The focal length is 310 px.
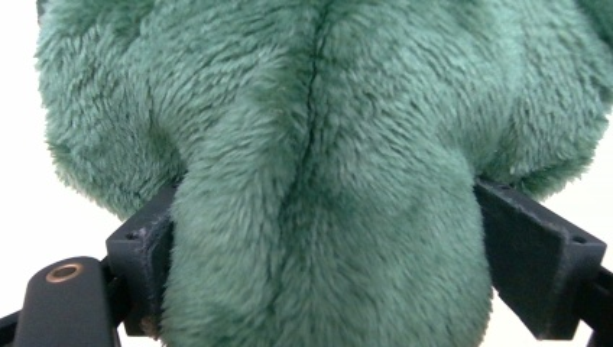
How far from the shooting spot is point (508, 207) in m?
0.080

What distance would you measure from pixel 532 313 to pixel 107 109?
0.388 feet

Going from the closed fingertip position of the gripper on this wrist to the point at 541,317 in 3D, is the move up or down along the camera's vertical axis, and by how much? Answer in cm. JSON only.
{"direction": "down", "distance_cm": 2.6}

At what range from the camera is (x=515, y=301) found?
8.0 centimetres

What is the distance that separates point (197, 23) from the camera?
7.5 cm

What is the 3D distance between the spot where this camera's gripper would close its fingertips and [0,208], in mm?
127

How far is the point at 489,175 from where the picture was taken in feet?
0.302

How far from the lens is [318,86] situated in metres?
0.072

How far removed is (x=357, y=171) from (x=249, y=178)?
0.080 feet

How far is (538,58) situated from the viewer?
3.29 inches

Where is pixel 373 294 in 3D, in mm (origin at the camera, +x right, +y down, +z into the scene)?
(15, 27, 69)

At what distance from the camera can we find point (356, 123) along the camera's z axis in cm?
7.1

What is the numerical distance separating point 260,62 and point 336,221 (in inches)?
1.61

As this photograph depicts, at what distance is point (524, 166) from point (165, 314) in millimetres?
104

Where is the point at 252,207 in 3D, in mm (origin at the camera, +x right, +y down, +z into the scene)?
(-12, 7, 69)

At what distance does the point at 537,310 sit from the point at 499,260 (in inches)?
0.54

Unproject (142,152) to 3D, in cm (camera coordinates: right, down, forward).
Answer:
(-4.5, -0.6, 8.6)

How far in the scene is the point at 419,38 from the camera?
0.073 meters

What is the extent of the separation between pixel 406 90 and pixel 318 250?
0.042 m

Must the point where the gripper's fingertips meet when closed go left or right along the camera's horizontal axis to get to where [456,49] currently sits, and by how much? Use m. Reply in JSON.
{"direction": "right", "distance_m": 0.027}

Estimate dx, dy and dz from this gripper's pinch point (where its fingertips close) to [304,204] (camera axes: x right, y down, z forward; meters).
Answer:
(-0.010, 0.000, -0.041)

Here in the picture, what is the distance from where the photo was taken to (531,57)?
3.28 inches
